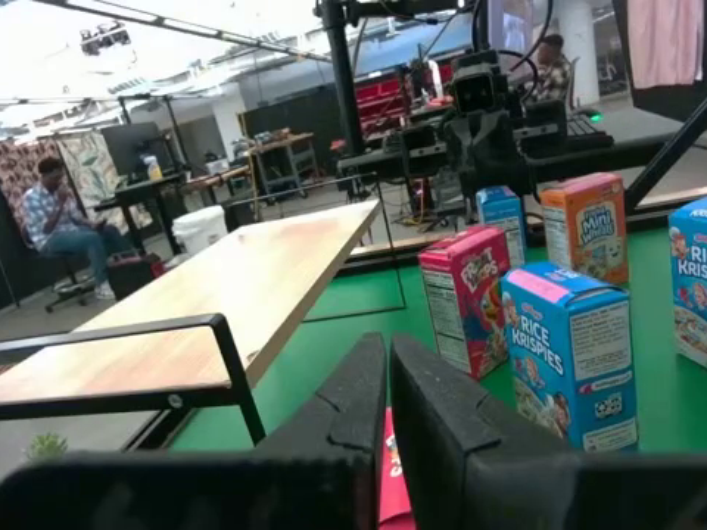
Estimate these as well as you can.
### Determine the left-right offset of the red cereal box at pixel x=464, y=262 from the fingertips. Round it.
Approximately 9 centimetres right.

### Does the blue cereal box at pixel x=566, y=309 lie left or right of the jaws?
Should be right.

### Tell me whether the jaws would still fall short of the blue cereal box at pixel x=566, y=309 once pushed 8 centimetres along their axis.
Yes.

### Along the tool's pointing axis, how far past the tip is the red cereal box at pixel x=464, y=262? Round it.
29 centimetres or so.

